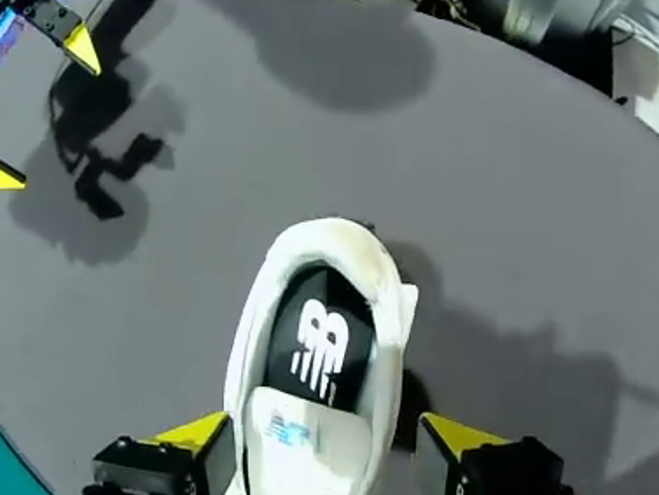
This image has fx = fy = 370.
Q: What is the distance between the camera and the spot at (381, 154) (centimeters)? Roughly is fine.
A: 28
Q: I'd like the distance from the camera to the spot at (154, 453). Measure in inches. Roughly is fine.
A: 3
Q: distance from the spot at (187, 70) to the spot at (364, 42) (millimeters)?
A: 176
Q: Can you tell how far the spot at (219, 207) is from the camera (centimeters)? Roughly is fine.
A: 28
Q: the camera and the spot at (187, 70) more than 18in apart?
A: nope
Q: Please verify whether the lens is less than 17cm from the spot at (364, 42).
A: nope
